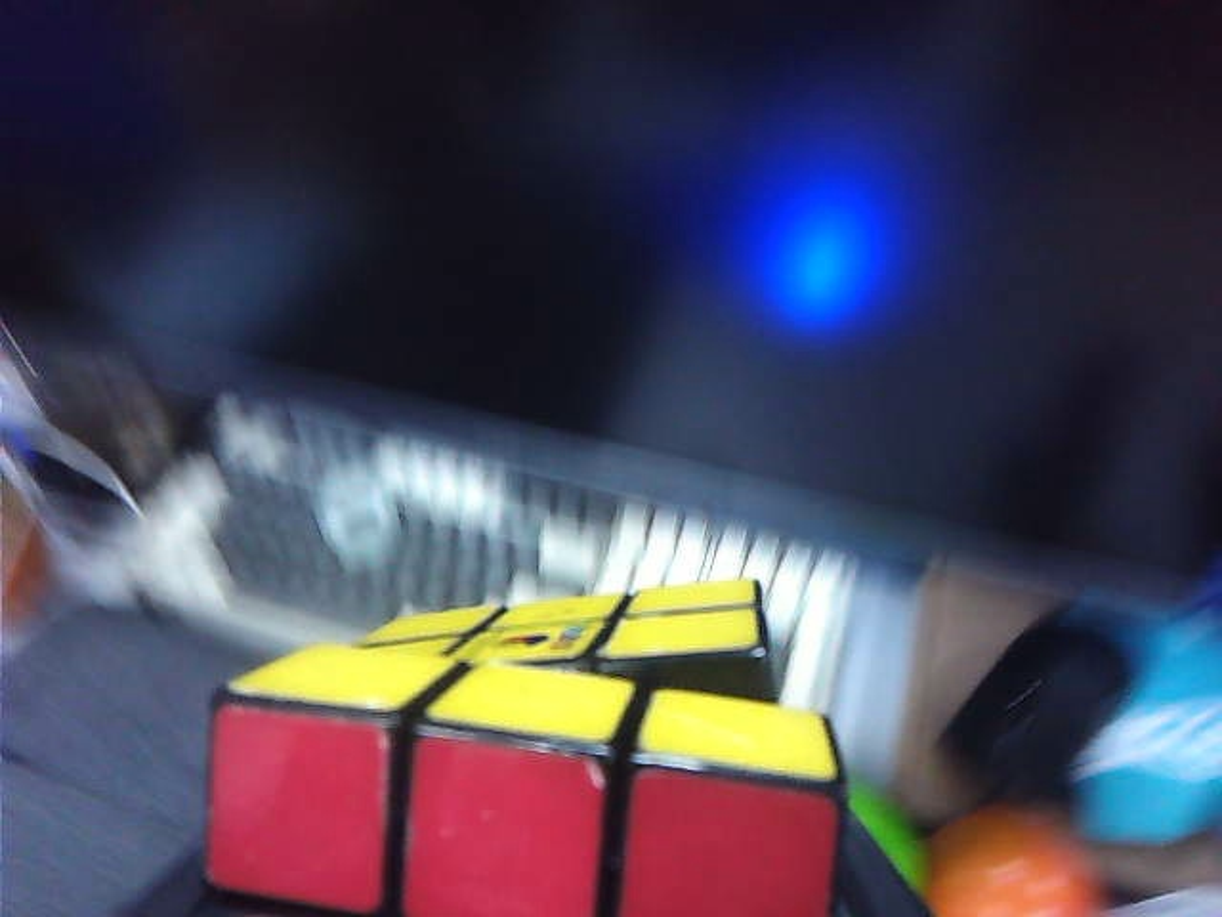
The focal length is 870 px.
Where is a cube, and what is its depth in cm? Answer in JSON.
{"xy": [736, 788], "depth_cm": 6.9}
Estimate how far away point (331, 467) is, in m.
0.598
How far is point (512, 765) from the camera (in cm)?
7.2
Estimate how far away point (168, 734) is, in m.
0.493
